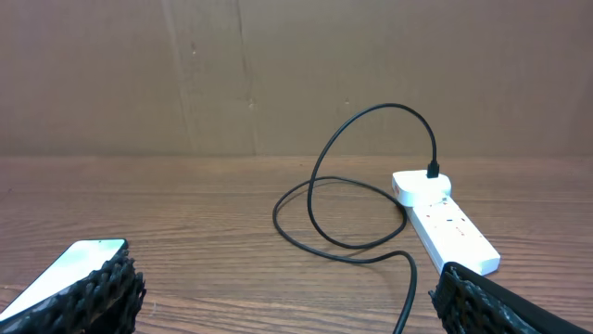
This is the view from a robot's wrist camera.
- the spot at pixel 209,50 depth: 23 in
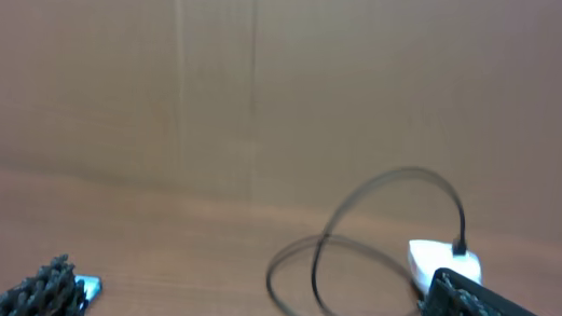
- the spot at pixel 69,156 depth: 29 in
